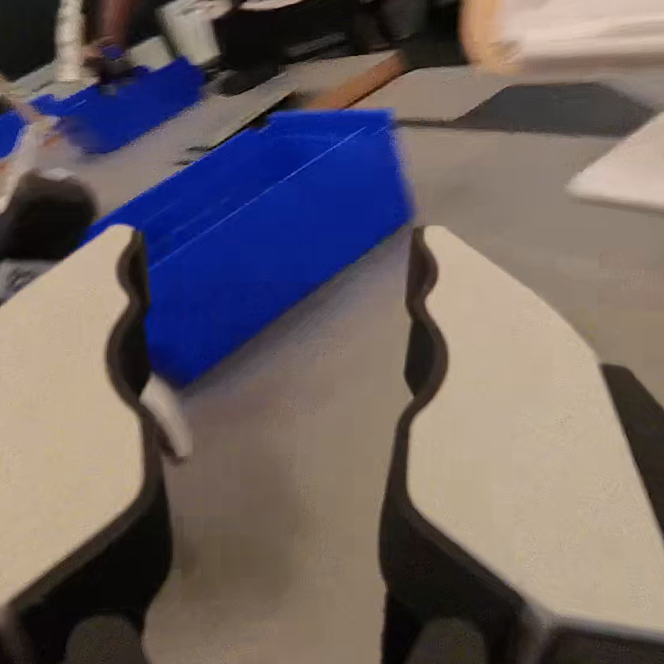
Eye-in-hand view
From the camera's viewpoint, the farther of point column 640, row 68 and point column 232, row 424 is point column 232, row 424.
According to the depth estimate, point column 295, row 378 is 479 mm from the camera.
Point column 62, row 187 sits 350 mm from the camera.
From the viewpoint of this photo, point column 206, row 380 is 522 mm away.
